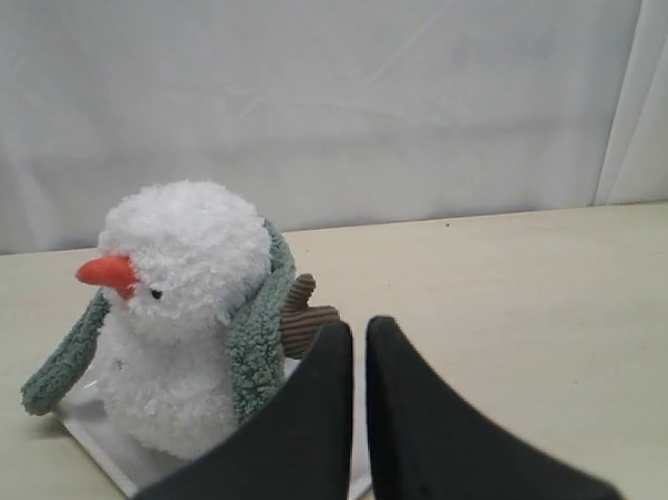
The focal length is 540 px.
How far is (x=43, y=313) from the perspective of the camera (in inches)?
22.98

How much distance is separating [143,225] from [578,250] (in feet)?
1.663

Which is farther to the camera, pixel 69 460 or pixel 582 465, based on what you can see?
pixel 69 460

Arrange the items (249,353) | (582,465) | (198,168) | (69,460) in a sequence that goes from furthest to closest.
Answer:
(198,168), (69,460), (582,465), (249,353)

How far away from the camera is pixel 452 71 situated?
656mm

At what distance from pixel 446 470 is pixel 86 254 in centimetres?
72.9

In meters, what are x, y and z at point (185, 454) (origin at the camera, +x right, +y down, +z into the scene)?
(-0.093, 0.128, 0.349)

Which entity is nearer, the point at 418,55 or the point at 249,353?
the point at 249,353

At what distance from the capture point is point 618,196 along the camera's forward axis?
29.03 inches

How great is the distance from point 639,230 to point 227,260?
0.565m

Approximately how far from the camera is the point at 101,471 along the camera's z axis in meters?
0.386

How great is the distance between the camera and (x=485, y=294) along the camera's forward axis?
556mm

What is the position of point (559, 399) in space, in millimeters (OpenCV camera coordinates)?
(170, 113, 417)

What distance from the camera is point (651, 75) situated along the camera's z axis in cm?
66.2

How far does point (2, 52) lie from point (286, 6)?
12.89 inches

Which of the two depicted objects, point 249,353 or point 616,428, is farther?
point 616,428

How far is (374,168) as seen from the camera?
707 millimetres

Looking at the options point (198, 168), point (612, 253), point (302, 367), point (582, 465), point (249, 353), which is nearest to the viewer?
point (302, 367)

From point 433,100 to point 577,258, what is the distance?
25.2 centimetres

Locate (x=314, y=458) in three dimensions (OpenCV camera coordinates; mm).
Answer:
(-2, 24, 65)

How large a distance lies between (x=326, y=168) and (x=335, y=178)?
0.059ft

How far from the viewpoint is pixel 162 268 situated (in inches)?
11.80

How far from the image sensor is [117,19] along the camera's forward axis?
2.010ft
